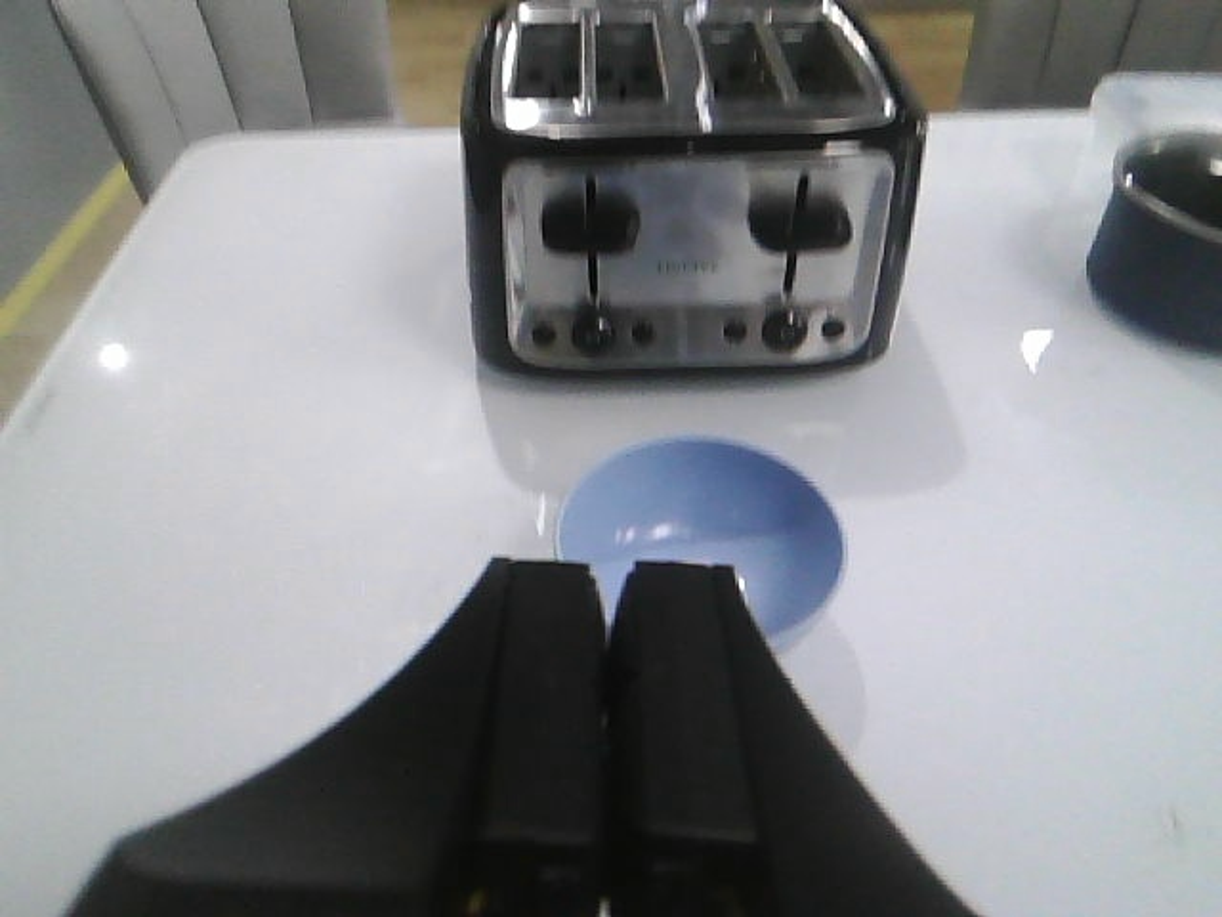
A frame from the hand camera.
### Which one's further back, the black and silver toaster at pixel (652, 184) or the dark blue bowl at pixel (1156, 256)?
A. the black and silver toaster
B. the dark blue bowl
B

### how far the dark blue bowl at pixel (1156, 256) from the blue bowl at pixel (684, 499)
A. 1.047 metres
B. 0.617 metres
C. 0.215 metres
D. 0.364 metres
D

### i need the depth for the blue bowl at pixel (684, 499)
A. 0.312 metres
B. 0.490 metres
B

